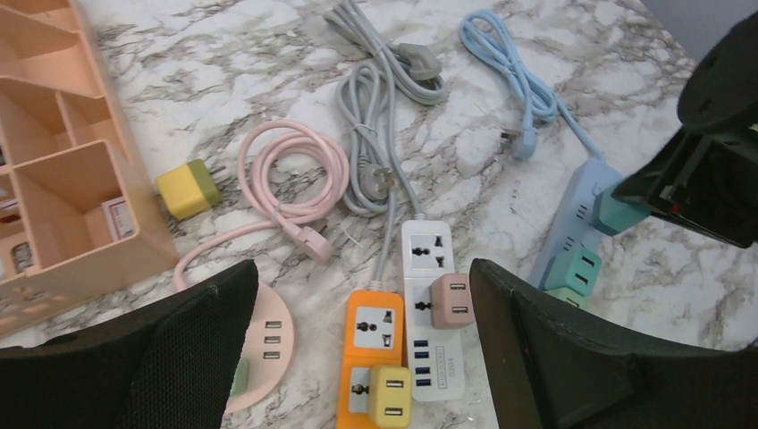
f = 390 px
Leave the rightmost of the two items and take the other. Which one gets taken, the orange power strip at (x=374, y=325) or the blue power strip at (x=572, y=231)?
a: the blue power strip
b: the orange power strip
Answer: b: the orange power strip
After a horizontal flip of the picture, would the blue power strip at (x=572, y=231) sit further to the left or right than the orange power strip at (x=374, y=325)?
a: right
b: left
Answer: b: left
